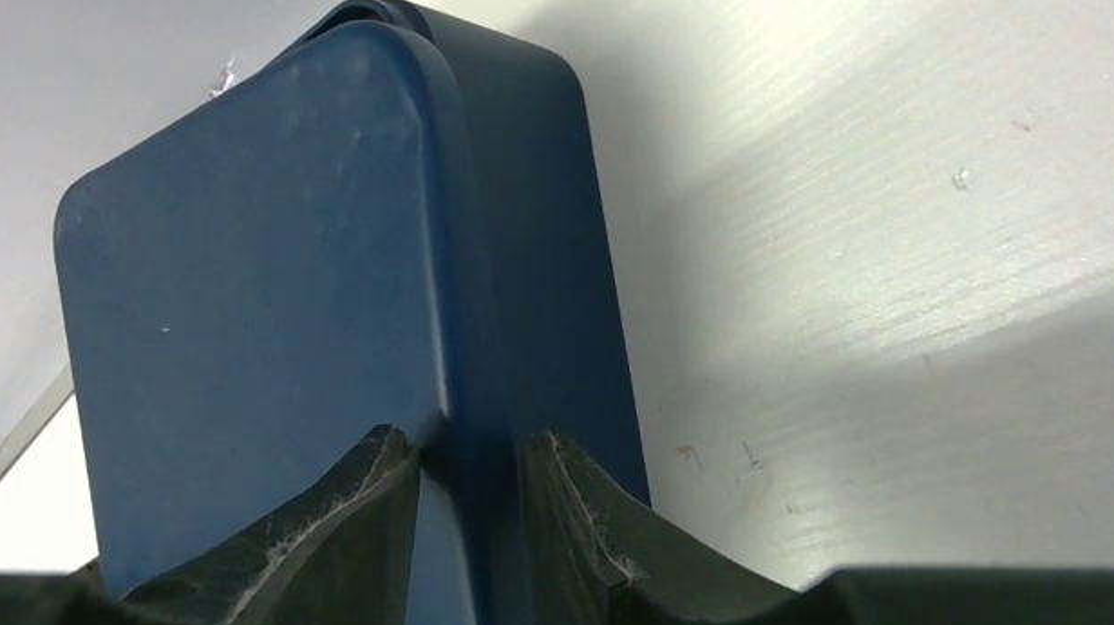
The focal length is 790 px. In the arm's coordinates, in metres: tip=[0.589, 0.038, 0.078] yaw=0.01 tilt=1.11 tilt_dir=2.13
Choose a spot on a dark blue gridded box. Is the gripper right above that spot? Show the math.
Dark blue gridded box: at (337, 251)
Where the gripper would land: (466, 441)
Error right in the image ≈ -0.032 m
Error up in the image ≈ 0.037 m
Image right, in the arm's axes = (cos(yaw), sin(yaw)) = (cos(0.01), sin(0.01)) = (1.000, 0.010)
Image up, in the arm's axes = (-sin(yaw), cos(yaw)) = (-0.010, 1.000)
Move = error right × image right + error up × image up = -0.032 × (1.000, 0.010) + 0.037 × (-0.010, 1.000) = (-0.032, 0.037) m
Target = tip + move = (0.589, 0.038) + (-0.032, 0.037) = (0.557, 0.075) m
Length of the move = √((-0.032)² + 0.037²) = 0.049 m
Lined up (within 0.02 m)? 0.049 ≥ 0.02, so no
